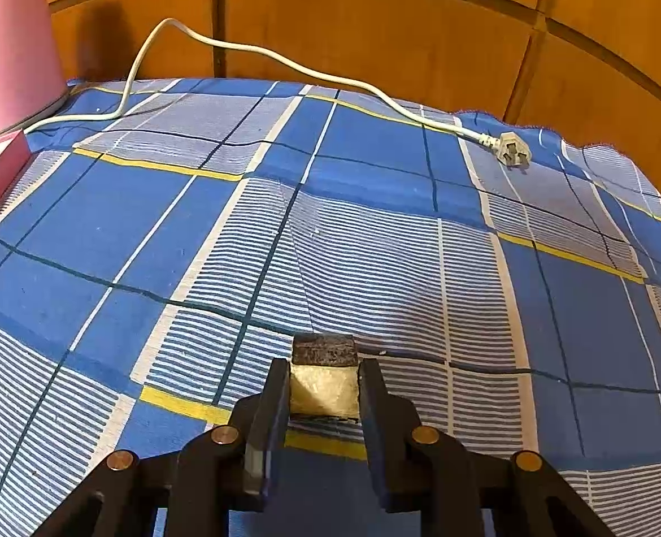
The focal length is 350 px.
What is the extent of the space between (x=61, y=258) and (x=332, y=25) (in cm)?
36.7

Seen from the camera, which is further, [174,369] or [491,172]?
[491,172]

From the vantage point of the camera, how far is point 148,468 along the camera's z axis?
6.6 centimetres

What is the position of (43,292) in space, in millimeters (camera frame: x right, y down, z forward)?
(-156, 12, 141)

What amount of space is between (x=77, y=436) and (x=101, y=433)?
0.48 inches

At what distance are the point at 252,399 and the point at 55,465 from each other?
0.093m

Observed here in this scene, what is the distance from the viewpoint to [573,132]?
1.191 ft

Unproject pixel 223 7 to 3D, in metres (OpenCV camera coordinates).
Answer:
(-0.131, -0.327, 0.329)

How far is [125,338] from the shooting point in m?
0.135

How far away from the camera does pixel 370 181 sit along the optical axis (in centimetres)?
24.1

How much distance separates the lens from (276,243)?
0.615 feet

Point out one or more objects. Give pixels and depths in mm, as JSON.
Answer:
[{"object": "blue checked cloth", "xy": [387, 243], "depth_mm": 198}, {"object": "small pale sponge block", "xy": [323, 381], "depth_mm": 115}]

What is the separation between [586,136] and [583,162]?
0.160 ft

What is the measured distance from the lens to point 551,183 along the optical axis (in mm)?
292

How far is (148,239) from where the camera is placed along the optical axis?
179 millimetres

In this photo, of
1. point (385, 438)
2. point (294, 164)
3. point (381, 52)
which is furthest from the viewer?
point (381, 52)

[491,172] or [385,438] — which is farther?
[491,172]

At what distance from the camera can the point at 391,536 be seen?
94mm
